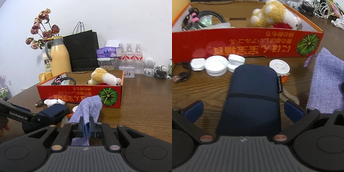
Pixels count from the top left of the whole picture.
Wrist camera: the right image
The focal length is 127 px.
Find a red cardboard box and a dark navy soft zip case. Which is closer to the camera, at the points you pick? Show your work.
Red cardboard box: pixel (245, 46), depth ≈ 22.9 cm
Dark navy soft zip case: pixel (251, 92), depth ≈ 15.7 cm
Compare the depths: 15.7 < 22.9
Closer to the camera: dark navy soft zip case
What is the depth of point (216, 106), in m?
0.172
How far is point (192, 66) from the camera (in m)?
0.210
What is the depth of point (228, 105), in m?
0.147
